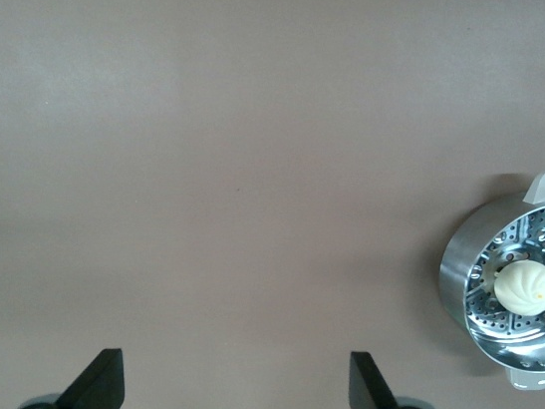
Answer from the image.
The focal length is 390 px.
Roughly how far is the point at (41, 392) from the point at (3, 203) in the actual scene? 31.7 cm
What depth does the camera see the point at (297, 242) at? 56.0 cm
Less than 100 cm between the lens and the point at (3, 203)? yes
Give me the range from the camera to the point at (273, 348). 59.7 cm
